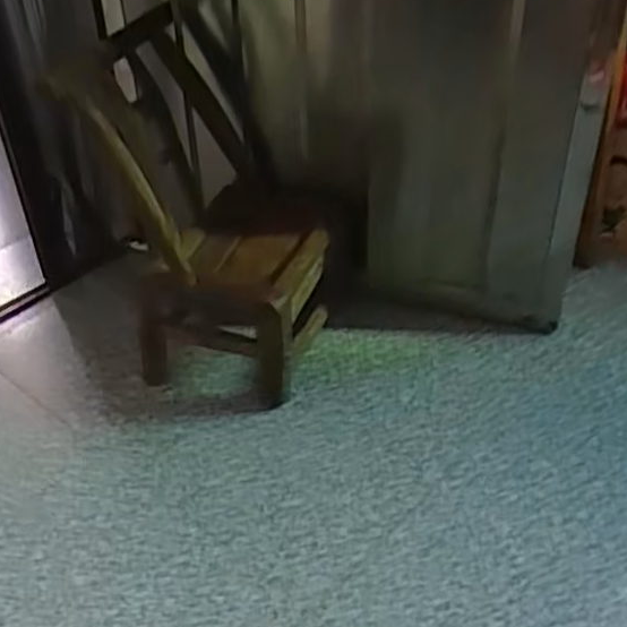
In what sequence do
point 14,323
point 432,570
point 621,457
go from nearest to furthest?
1. point 432,570
2. point 621,457
3. point 14,323

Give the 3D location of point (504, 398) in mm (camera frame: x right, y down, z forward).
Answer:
(297, 134, 1255)

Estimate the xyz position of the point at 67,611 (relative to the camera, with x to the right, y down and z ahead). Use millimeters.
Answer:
(-297, 359, 936)

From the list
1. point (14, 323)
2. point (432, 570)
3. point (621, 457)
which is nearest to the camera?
point (432, 570)

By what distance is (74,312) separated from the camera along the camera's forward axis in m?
1.291

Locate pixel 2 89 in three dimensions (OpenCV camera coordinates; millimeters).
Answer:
(-416, -299, 1065)

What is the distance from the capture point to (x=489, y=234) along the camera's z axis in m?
1.418

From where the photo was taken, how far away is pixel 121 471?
110.0 centimetres

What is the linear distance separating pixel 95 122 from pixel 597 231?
42.70 inches

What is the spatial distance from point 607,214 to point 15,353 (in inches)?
45.10

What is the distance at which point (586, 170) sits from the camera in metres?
1.348

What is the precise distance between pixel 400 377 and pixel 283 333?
10.08 inches

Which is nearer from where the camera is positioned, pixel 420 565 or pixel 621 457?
pixel 420 565

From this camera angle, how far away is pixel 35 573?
97.5cm

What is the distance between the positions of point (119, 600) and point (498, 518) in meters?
0.502

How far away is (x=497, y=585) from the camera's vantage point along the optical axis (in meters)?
0.980

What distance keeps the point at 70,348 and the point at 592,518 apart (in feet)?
2.691

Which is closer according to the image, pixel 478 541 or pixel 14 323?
pixel 478 541

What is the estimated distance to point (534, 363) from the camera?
1321 mm

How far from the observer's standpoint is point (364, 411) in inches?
47.88

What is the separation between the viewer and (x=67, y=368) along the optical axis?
1.242 meters

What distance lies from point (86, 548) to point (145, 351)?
0.324m
